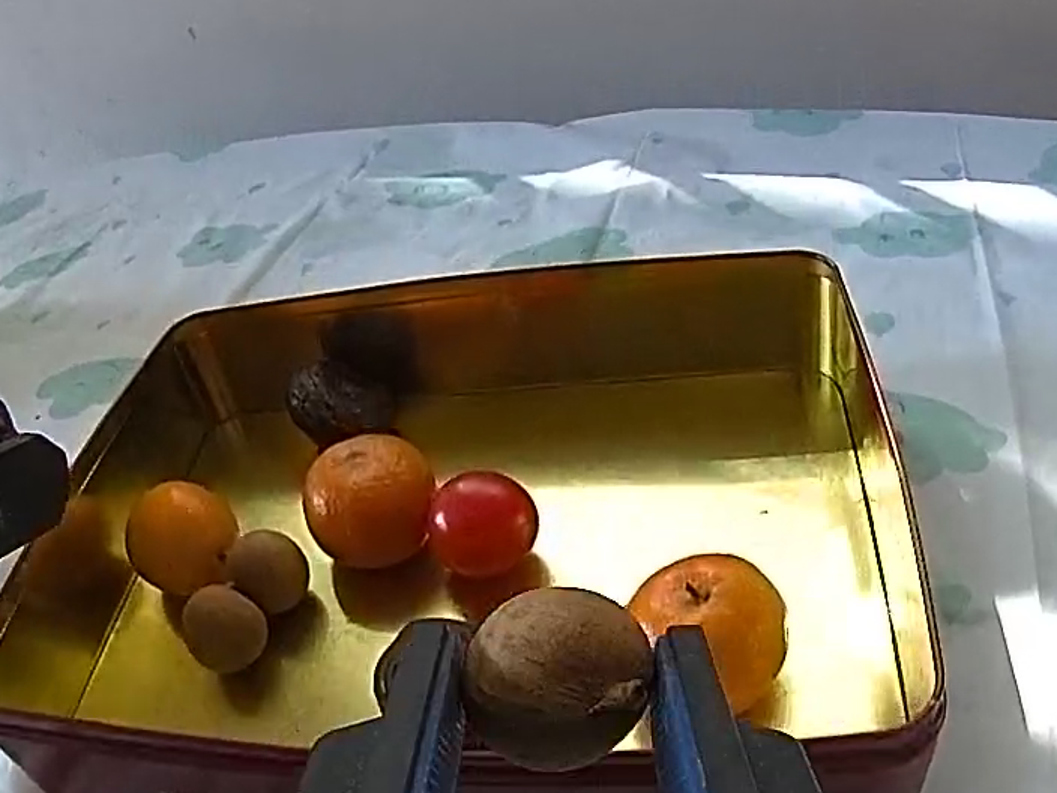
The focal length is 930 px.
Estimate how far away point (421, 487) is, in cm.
26.6
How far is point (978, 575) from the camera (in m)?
0.234
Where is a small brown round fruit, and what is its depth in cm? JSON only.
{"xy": [554, 660], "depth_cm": 11.1}
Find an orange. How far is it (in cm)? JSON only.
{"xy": [371, 490], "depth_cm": 26.0}
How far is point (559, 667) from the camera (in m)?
0.111
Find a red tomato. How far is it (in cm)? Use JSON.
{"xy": [479, 524], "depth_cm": 25.1}
